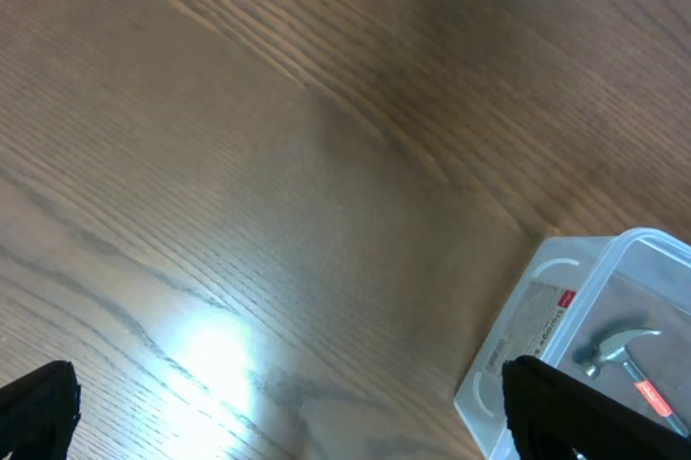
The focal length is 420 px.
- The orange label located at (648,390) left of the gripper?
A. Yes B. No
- B
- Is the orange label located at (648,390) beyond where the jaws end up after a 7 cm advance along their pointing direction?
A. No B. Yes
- B
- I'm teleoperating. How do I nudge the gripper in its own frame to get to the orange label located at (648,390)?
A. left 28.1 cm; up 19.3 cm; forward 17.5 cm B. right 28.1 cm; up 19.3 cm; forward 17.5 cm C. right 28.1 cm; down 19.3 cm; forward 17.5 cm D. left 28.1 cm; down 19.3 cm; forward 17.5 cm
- C
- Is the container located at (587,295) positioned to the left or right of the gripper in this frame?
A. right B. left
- A
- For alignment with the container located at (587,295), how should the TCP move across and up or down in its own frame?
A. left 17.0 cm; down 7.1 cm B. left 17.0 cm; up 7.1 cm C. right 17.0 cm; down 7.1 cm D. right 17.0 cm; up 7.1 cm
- C
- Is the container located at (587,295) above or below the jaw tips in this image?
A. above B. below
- A
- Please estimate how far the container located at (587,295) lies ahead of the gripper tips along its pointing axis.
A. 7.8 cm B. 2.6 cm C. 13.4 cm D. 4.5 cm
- C
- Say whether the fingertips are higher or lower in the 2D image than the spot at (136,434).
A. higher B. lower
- A
